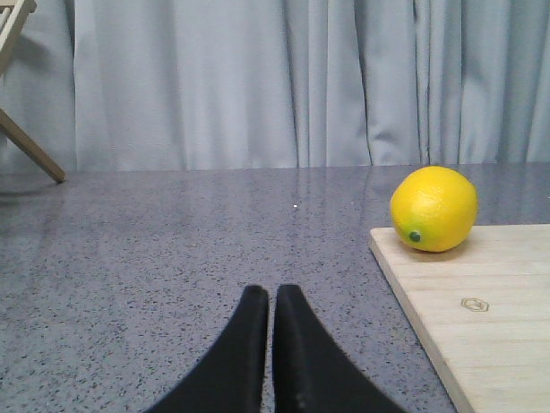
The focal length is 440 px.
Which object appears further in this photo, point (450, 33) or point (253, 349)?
point (450, 33)

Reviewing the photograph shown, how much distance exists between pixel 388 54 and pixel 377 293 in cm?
46.7

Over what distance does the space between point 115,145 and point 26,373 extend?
51.2 cm

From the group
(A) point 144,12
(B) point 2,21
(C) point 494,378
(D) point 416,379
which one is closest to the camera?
(C) point 494,378

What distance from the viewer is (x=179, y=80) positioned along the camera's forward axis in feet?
2.361

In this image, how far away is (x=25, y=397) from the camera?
253 mm

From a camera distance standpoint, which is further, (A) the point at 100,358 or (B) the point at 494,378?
(A) the point at 100,358

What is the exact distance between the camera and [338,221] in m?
0.497

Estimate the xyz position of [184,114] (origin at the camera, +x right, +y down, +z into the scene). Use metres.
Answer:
(-0.152, -0.155, 0.735)

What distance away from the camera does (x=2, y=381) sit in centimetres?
26.5

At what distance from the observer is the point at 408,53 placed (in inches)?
26.74

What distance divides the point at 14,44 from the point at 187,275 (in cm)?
42.8

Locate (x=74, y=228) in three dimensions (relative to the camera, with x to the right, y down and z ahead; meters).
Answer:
(-0.225, 0.025, 0.499)

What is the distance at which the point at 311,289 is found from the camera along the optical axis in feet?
1.162

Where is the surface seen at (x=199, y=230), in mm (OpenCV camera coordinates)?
(-83, 26, 483)

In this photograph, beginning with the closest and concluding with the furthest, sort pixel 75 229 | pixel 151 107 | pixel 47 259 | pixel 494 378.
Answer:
1. pixel 494 378
2. pixel 47 259
3. pixel 75 229
4. pixel 151 107

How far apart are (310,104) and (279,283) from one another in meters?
0.420

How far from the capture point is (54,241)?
467mm

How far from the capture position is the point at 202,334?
302mm

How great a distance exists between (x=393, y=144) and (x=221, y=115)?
0.955ft

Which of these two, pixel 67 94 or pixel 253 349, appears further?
pixel 67 94

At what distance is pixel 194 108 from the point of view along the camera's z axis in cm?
73.2

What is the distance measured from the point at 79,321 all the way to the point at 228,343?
11.05 inches
